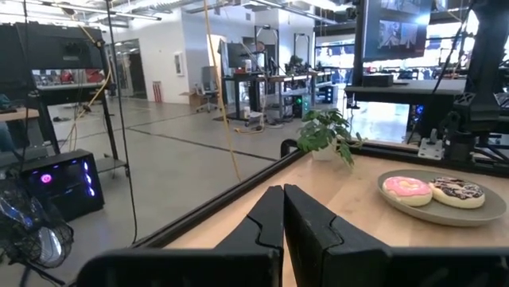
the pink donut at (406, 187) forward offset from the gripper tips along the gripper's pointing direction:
0.313 m
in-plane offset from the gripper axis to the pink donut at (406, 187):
right by 0.260 m / down by 0.173 m
